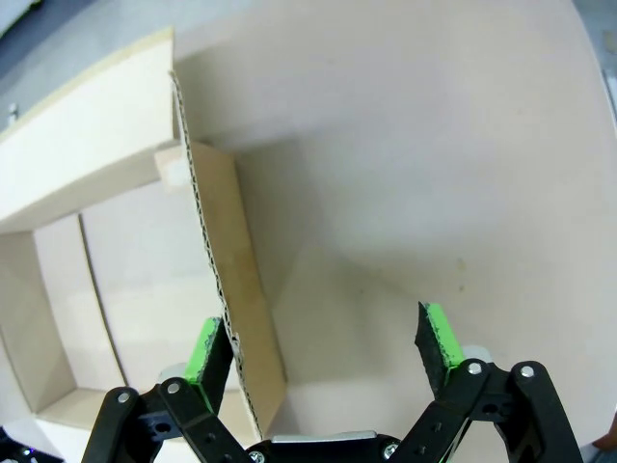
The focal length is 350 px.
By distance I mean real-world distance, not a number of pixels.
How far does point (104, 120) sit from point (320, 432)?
0.39m

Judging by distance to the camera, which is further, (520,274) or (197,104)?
(197,104)

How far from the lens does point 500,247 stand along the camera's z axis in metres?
0.30

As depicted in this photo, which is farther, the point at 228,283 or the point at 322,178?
the point at 322,178

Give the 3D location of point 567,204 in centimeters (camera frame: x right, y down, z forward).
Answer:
(26.1, -3.7, 28.7)

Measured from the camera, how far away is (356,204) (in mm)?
327

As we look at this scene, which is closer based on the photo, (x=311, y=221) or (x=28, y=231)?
(x=311, y=221)

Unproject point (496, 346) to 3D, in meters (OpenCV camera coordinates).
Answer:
(0.192, 0.108, 0.315)

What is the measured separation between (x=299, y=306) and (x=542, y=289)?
0.25 metres

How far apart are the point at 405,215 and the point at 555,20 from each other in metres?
0.29

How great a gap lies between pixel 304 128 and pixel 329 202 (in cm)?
7.6

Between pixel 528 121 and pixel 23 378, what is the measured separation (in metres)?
0.68

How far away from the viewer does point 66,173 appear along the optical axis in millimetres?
263

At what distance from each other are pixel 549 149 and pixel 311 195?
246 mm

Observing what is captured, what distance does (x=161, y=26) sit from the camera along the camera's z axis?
1.134 feet

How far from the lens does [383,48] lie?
0.30m

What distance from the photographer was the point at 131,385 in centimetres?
39.8

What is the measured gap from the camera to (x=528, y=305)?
0.30m

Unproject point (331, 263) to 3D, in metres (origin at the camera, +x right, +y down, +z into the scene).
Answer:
(0.021, 0.021, 0.337)

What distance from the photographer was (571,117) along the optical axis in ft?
0.90

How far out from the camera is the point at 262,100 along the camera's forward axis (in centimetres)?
33.3
